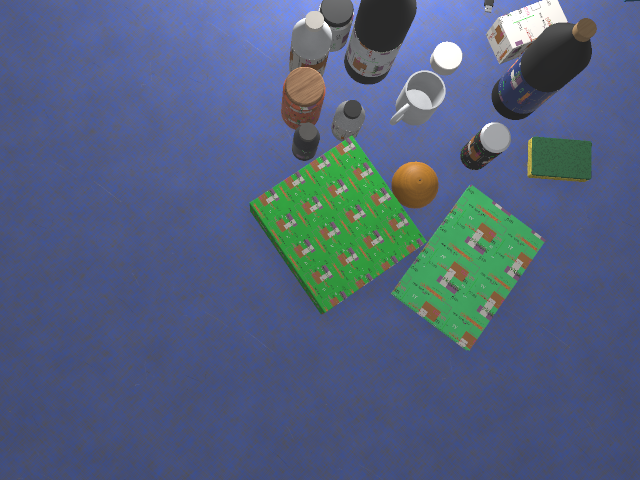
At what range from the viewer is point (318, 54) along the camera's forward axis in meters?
1.203

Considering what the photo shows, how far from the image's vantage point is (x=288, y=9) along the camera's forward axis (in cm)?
135.9

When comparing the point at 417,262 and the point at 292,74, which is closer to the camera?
the point at 292,74

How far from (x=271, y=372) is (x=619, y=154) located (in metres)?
0.768

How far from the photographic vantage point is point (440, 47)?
1.339 metres

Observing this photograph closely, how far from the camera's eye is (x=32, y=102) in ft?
4.257

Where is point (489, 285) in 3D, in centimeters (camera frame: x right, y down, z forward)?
(30.4, 8.2, 130.2)

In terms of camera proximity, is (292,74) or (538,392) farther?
(538,392)

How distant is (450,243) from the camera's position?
130.7cm

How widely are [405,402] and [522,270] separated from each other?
1.042 feet

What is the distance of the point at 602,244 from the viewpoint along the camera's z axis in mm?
1345

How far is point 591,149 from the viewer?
134.1 cm

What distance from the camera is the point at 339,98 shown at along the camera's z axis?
134.4cm

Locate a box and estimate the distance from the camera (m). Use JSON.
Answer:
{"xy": [336, 224], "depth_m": 1.224}

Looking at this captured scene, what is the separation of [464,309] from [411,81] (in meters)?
0.418

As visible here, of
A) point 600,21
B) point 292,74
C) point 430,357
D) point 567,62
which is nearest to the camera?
point 567,62

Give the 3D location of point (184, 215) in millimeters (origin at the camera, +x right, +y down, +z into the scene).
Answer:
(-241, -44, 1292)

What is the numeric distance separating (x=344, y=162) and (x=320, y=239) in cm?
14.0
